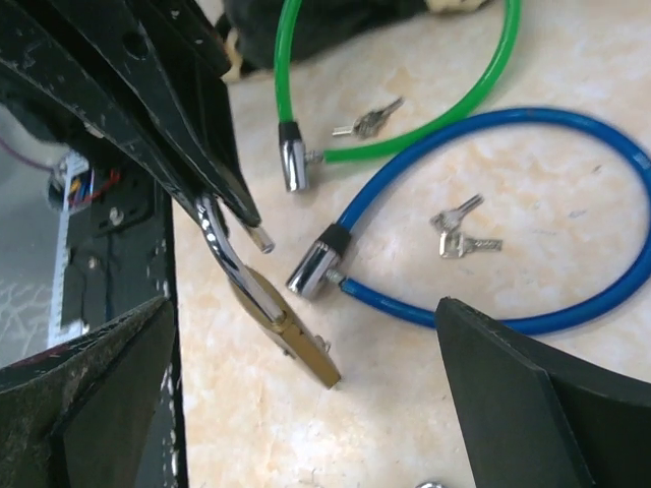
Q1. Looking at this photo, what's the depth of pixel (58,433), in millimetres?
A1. 79 millimetres

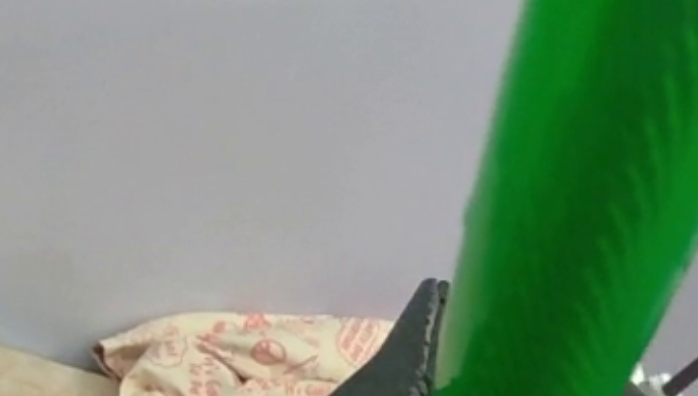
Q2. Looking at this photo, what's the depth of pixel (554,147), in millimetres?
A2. 59 millimetres

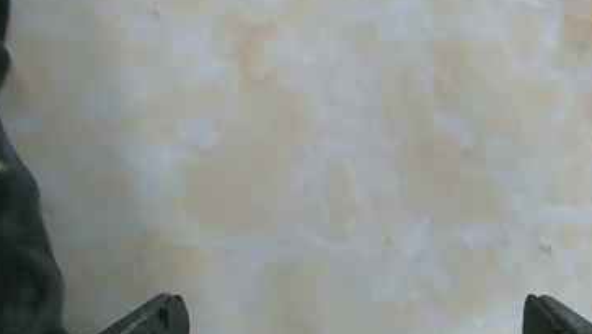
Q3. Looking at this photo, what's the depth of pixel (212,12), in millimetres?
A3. 366 millimetres

